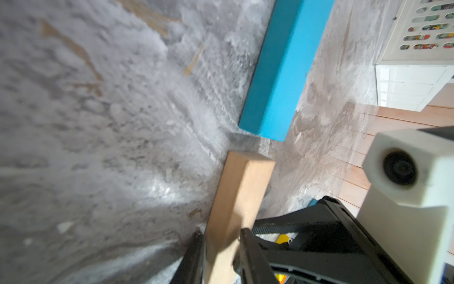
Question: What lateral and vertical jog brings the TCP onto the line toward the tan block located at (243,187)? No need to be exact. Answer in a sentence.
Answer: To face the tan block located at (243,187) head-on, the hand should translate 11 mm right and 33 mm up.

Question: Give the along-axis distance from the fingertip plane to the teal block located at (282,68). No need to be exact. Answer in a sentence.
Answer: The axial distance from the jaws to the teal block located at (282,68) is 16 mm.

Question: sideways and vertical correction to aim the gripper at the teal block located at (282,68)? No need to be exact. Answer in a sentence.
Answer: Lining the jaws up with the teal block located at (282,68) requires a translation of 27 mm right and 84 mm up.

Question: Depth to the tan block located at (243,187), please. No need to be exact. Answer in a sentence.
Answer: As far as I can tell, the tan block located at (243,187) is 82 mm from the camera.

